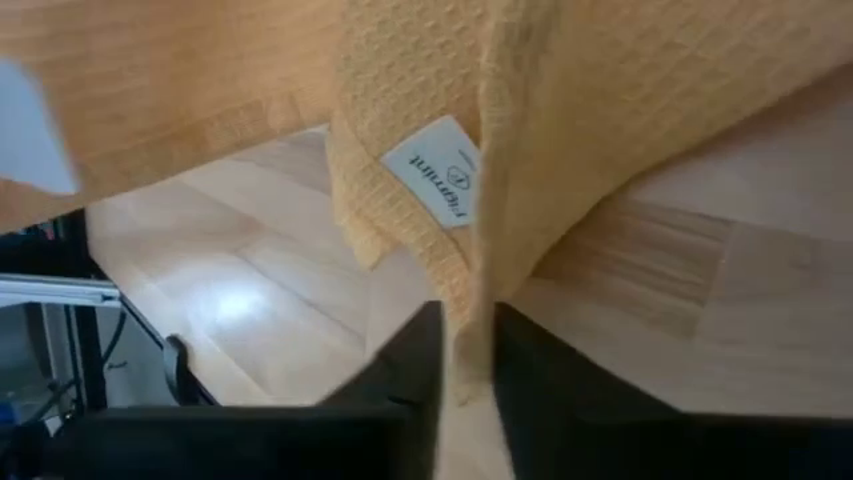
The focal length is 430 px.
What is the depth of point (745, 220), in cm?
8.2
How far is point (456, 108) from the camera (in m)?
0.099
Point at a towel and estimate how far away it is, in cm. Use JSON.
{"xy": [535, 147], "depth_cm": 9.4}
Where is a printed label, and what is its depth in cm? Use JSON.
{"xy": [437, 174], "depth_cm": 10.5}
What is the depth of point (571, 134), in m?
0.092
